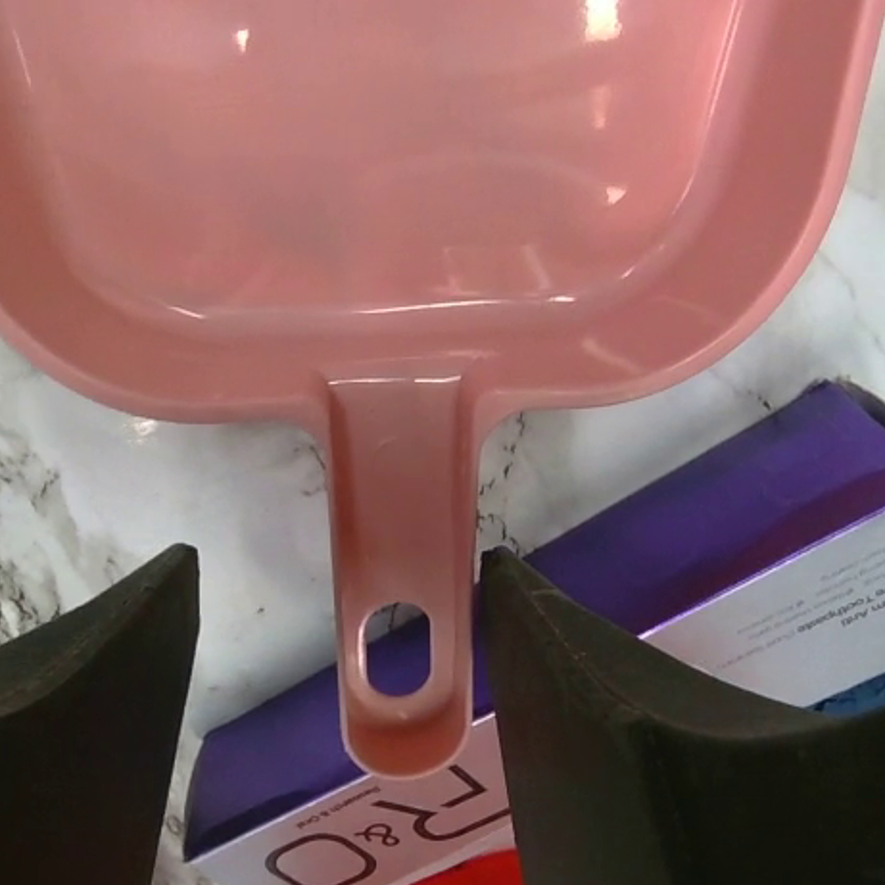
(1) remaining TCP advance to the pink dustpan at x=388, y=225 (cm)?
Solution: 4.4 centimetres
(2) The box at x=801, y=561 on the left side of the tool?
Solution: no
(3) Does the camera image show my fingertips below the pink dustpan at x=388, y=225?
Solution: yes
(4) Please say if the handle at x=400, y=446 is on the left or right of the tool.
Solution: right
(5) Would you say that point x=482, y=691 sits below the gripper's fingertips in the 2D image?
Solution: yes
